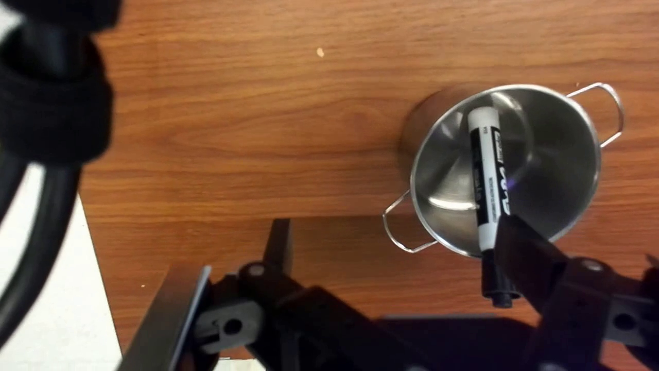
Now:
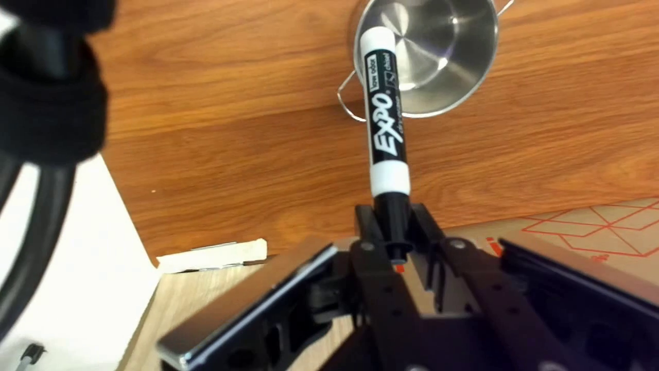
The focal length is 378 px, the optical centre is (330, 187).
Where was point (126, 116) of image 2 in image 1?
[128, 199]
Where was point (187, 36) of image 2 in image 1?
[212, 121]
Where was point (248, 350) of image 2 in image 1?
on the gripper
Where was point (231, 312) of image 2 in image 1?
on the gripper
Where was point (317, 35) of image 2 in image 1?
[362, 137]
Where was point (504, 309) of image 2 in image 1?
on the gripper
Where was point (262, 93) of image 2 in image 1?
[289, 192]
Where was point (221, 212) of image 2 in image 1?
hidden
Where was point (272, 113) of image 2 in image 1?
[296, 216]
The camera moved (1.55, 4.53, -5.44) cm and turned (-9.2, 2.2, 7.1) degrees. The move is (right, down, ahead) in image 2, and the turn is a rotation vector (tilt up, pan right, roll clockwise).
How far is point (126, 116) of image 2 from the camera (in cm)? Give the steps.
Same point in image 1: (128, 199)
Lens distortion: small
Corrected for the turn = (128, 199) rotated by (9.2, -2.2, -7.1) degrees = (108, 164)
Shift in y = 164 - 116 = 48 px
Pixels from centre = 164 - 187 = -23 px
Depth = (focal length * move down - pixels from centre * move ahead) / shift = (378 * 4.53 - (-23) * (-5.44)) / 48 = (1712.34 - 125.12) / 48 = 1587.22 / 48 = 33.1 cm
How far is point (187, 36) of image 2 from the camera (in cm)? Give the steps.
Same point in image 1: (212, 121)
Lens distortion: small
Corrected for the turn = (212, 121) rotated by (9.2, -2.2, -7.1) degrees = (179, 72)
Shift in y = 72 - 36 = 36 px
Pixels from centre = 72 - 187 = -115 px
Depth = (focal length * move down - pixels from centre * move ahead) / shift = (378 * 4.53 - (-115) * (-5.44)) / 36 = (1712.34 - 625.6) / 36 = 1086.74 / 36 = 30.2 cm
